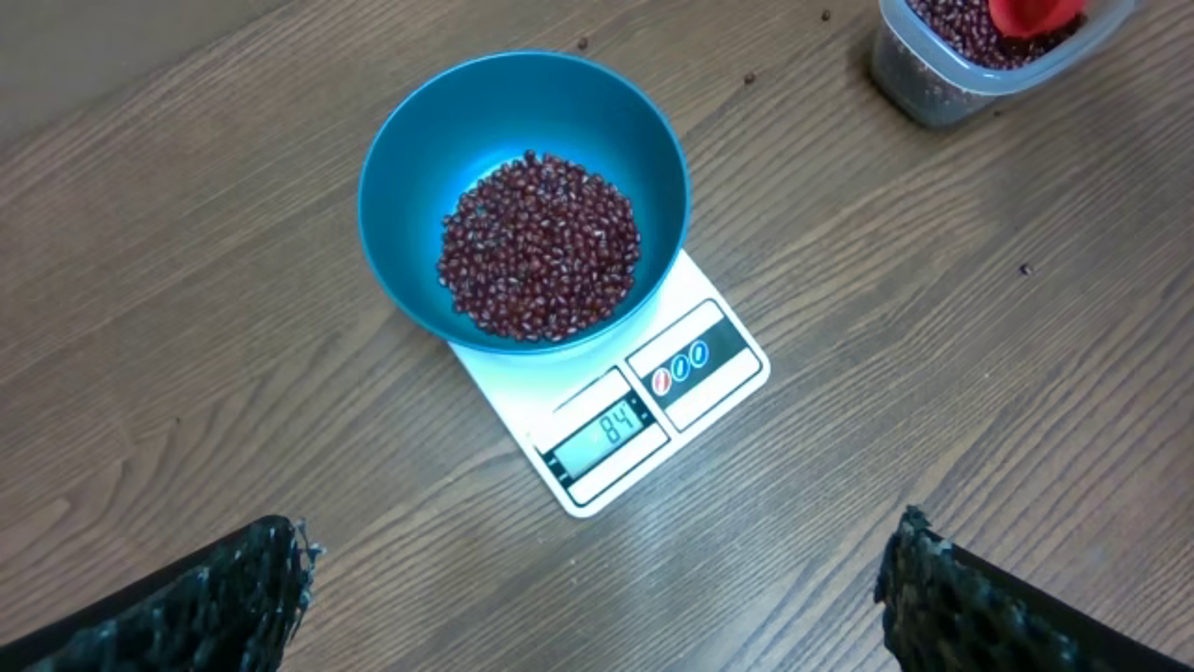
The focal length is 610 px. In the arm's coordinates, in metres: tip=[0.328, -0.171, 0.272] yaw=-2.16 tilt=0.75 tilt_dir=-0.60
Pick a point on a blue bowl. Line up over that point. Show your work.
Blue bowl: pixel (519, 101)
Going straight down, the gripper lands at: (591, 528)
Offset right in the picture ≈ -0.045 m
Offset up in the picture ≈ 0.235 m
Picture right, in the arm's axes = (cos(yaw), sin(yaw)) = (cos(-2.16), sin(-2.16)) = (-0.556, -0.831)
Picture up, in the arm's axes = (-sin(yaw), cos(yaw)) = (0.831, -0.556)
Move = offset right * picture right + offset up * picture up = -0.045 * (-0.556, -0.831) + 0.235 * (0.831, -0.556) = (0.220, -0.093) m
Target = tip + move = (0.328, -0.171) + (0.220, -0.093) = (0.548, -0.264) m
Length of the move = sqrt(0.220^2 + (-0.093)^2) = 0.239 m
Lined up to begin with (within 0.02 m)? 0.239 >= 0.02, so no
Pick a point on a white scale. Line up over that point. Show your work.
White scale: pixel (603, 404)
Going straight down, the gripper lands at: (591, 528)
Offset right in the picture ≈ 0.006 m
Offset up in the picture ≈ 0.070 m
Picture right, in the arm's axes = (cos(yaw), sin(yaw)) = (cos(-2.16), sin(-2.16)) = (-0.556, -0.831)
Picture up, in the arm's axes = (-sin(yaw), cos(yaw)) = (0.831, -0.556)
Move = offset right * picture right + offset up * picture up = 0.006 * (-0.556, -0.831) + 0.070 * (0.831, -0.556) = (0.055, -0.044) m
Target = tip + move = (0.328, -0.171) + (0.055, -0.044) = (0.383, -0.215) m
Length of the move = sqrt(0.055^2 + (-0.044)^2) = 0.070 m
Lined up to begin with (within 0.02 m)? 0.070 >= 0.02, so no
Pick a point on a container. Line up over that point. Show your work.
Container: pixel (939, 86)
Going straight down, the gripper lands at: (591, 528)
Offset right in the picture ≈ 0.219 m
Offset up in the picture ≈ 0.270 m
Picture right, in the arm's axes = (cos(yaw), sin(yaw)) = (cos(-2.16), sin(-2.16)) = (-0.556, -0.831)
Picture up, in the arm's axes = (-sin(yaw), cos(yaw)) = (0.831, -0.556)
Move = offset right * picture right + offset up * picture up = 0.219 * (-0.556, -0.831) + 0.270 * (0.831, -0.556) = (0.103, -0.332) m
Target = tip + move = (0.328, -0.171) + (0.103, -0.332) = (0.431, -0.503) m
Length of the move = sqrt(0.103^2 + (-0.332)^2) = 0.348 m
Lined up to begin with (within 0.02 m)? 0.348 >= 0.02, so no
